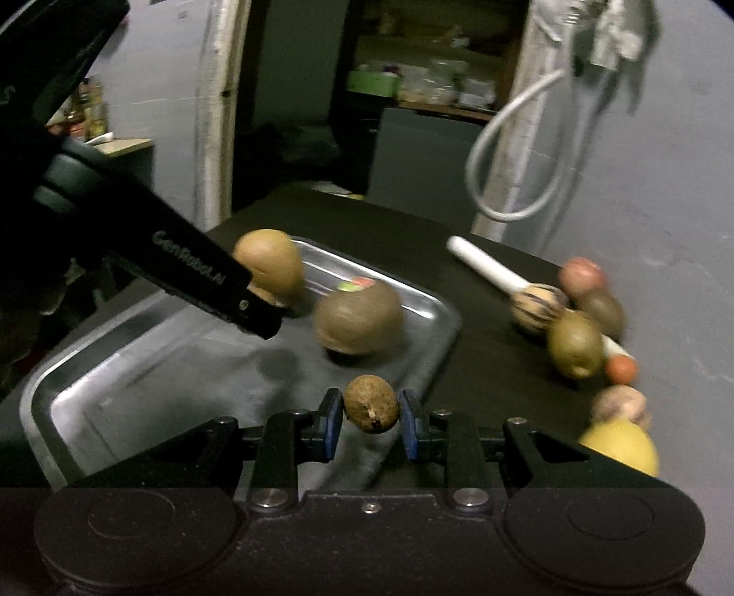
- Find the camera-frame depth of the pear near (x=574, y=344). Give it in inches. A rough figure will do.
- 9 in
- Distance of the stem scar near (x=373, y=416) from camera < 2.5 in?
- no
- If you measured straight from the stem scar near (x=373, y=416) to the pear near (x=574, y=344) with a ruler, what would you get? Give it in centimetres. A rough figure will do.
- 19 cm
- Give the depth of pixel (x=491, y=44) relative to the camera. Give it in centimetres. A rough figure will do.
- 134 cm
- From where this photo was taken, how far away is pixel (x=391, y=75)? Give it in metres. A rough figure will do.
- 1.52 m
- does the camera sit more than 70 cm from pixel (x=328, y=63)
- yes
